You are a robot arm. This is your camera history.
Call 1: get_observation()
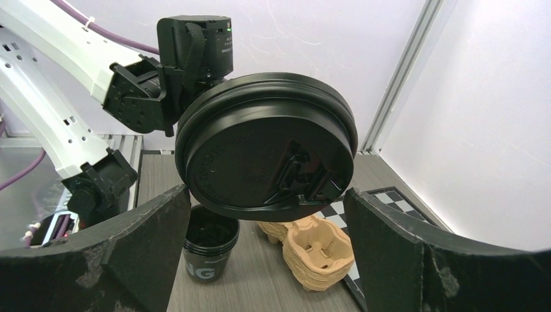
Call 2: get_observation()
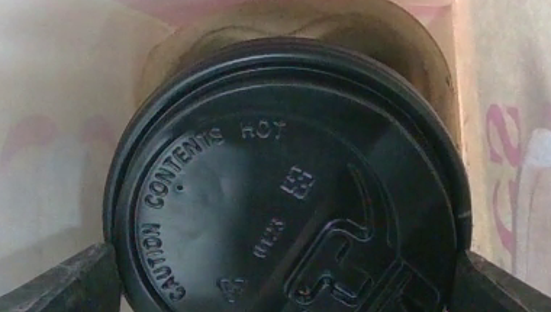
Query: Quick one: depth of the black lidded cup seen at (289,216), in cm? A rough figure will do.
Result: ~14 cm
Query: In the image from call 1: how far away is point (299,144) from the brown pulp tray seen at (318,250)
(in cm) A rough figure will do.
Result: ~42 cm
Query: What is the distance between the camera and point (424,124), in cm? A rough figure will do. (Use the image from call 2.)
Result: ~14 cm
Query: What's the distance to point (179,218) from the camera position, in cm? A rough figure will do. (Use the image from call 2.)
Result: ~14 cm
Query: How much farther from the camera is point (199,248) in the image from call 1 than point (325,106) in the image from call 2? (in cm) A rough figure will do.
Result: 24 cm
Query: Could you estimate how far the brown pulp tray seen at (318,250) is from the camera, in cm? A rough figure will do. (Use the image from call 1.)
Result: ~50 cm
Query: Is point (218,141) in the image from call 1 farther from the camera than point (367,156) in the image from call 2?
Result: nope
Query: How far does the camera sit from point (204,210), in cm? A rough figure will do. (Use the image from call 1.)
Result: ~44 cm
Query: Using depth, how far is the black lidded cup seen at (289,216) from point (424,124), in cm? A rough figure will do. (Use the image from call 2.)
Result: ~4 cm
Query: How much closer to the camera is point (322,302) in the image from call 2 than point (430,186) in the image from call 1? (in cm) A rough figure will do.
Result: 62 cm
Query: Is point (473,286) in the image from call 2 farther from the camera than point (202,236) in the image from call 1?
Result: nope
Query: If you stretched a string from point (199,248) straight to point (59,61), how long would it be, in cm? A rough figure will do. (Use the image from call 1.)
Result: ~28 cm
